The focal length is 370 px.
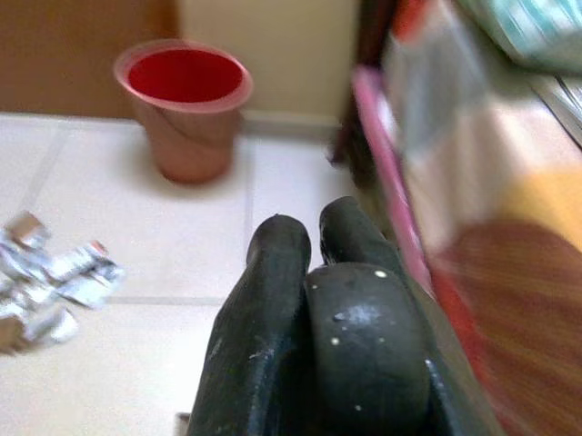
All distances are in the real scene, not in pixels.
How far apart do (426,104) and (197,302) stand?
1.989ft

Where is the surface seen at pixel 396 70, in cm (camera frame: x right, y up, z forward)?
(20.2, 27.3, 73.0)

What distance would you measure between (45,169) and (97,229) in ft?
0.831

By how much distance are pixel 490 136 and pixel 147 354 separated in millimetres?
713

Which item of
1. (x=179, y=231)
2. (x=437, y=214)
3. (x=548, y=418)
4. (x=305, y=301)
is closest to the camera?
(x=305, y=301)

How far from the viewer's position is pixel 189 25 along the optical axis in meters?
0.916

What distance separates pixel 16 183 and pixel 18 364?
474 mm

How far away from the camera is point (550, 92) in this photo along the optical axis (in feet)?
1.525

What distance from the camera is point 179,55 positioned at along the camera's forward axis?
937mm

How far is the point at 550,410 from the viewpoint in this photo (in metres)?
0.364

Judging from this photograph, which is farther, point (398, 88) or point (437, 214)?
point (398, 88)

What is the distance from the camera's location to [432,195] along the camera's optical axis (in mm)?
572

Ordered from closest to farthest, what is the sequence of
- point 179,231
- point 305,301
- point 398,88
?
1. point 305,301
2. point 398,88
3. point 179,231

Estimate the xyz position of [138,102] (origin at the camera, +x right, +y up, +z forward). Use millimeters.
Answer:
(-336, 238, 821)

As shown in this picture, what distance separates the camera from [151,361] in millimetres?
739

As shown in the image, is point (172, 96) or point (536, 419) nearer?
point (536, 419)

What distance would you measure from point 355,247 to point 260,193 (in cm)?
95.9

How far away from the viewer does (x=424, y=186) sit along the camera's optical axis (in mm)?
591

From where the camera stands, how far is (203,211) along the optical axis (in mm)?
970

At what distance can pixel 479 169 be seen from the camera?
0.485 meters

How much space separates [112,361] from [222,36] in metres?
0.778

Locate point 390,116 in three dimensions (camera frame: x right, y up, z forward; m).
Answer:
(0.191, 0.184, 0.732)

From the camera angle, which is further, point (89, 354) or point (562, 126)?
point (89, 354)
